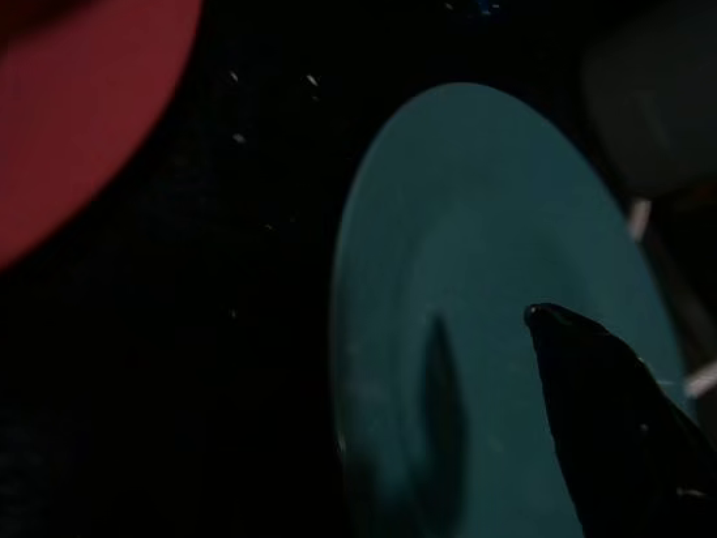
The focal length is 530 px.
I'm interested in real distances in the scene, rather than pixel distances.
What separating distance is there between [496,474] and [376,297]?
0.067 meters

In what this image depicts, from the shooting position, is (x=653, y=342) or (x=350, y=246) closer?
(x=350, y=246)

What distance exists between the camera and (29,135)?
3.70 inches

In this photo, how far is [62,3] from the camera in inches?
4.03

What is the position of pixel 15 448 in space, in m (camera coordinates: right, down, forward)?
(-0.057, 0.030, 0.086)

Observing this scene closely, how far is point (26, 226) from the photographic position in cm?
9.1

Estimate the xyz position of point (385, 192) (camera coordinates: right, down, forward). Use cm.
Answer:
(0.7, -2.0, 14.0)

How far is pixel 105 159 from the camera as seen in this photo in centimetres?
10.3

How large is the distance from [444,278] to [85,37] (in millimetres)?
110

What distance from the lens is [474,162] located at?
0.181 meters

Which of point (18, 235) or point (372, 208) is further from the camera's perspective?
point (372, 208)

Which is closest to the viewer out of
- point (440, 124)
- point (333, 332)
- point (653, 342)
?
point (333, 332)

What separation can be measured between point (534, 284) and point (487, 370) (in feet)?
0.167

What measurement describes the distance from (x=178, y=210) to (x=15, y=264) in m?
0.035

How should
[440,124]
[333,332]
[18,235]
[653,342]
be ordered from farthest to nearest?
[653,342] → [440,124] → [333,332] → [18,235]

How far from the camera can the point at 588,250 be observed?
232mm

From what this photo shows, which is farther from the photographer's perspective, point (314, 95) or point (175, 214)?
point (314, 95)

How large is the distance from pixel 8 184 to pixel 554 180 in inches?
7.69

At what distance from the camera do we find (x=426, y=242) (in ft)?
0.510

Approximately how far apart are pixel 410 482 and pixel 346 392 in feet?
0.103

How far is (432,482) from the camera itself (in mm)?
135

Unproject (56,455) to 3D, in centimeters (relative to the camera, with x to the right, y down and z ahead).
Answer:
(-5.3, 3.2, 9.1)

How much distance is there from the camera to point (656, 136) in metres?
0.307
